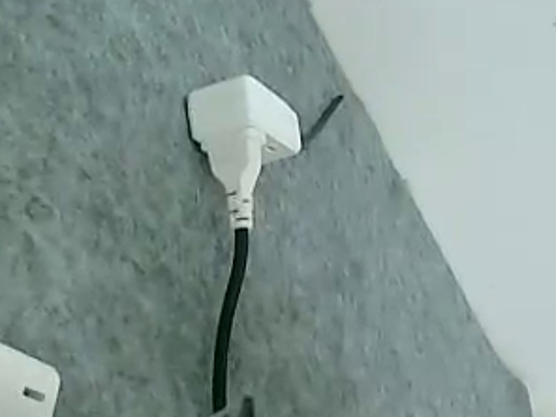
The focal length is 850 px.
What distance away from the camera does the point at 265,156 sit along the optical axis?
0.357 m

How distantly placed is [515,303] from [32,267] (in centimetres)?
50.5

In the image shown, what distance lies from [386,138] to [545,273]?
18.4 centimetres

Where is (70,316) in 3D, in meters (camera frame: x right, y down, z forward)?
(-0.059, 0.031, 0.245)

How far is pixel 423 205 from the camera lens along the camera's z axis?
1.947 feet

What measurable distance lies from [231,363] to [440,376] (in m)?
0.276

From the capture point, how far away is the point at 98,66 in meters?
0.289

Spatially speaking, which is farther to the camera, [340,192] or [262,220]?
[340,192]

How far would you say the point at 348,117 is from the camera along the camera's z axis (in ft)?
1.667

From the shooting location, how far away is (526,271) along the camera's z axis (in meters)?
0.635

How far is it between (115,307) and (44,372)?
0.062 metres

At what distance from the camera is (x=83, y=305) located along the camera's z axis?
9.88 inches

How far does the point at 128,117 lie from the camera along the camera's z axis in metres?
0.298

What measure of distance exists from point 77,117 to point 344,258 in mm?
210

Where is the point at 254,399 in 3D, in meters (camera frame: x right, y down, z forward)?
(-0.009, 0.075, 0.329)

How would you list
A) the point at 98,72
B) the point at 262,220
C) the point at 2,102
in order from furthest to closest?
the point at 262,220 > the point at 98,72 > the point at 2,102

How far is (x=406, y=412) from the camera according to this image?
0.482m

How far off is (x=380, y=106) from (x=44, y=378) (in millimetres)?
365

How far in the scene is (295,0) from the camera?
470 mm

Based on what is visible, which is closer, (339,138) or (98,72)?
(98,72)

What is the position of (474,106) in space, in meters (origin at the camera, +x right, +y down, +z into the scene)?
(0.121, -0.063, 0.523)

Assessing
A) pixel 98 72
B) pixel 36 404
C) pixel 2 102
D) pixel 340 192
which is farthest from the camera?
pixel 340 192

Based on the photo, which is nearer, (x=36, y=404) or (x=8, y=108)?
(x=36, y=404)
